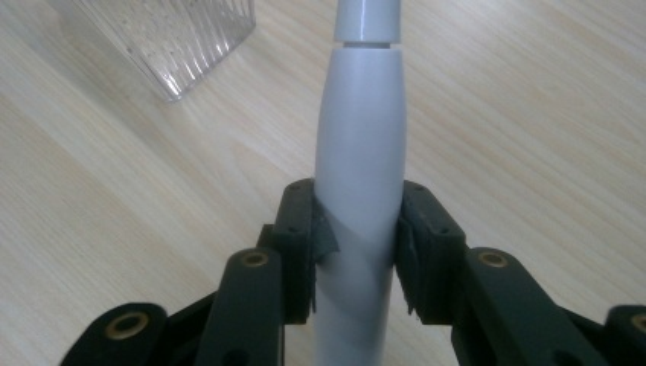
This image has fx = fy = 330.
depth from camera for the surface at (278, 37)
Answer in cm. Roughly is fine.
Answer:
22
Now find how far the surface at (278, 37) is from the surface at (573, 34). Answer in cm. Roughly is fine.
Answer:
21
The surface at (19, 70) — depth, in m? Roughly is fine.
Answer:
0.20
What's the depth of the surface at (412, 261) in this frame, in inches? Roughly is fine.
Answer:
3
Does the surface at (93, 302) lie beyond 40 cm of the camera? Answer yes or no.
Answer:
no
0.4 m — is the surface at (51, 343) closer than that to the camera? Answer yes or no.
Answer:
yes
